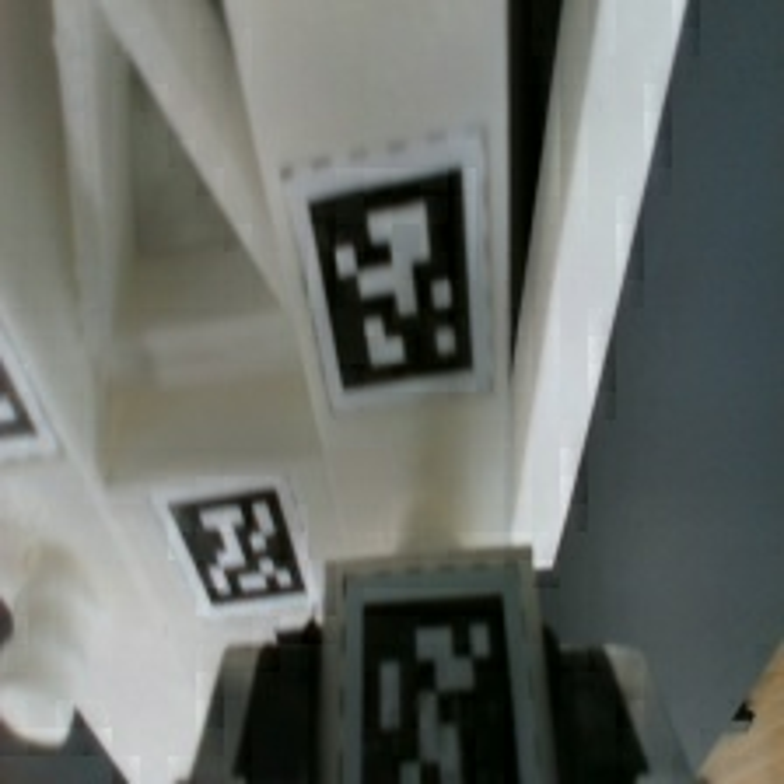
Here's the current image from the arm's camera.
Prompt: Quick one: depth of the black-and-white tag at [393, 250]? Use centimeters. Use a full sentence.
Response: The z-distance from the camera to the black-and-white tag at [393, 250] is 7.4 centimetres.

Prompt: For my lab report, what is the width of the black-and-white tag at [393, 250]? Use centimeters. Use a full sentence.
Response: From the image, the width of the black-and-white tag at [393, 250] is estimated at 2.4 centimetres.

